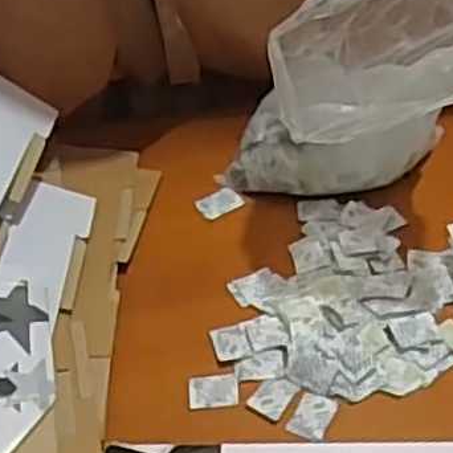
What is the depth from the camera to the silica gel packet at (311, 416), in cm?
67.0
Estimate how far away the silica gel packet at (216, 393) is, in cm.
69.6
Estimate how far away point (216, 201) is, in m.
0.839
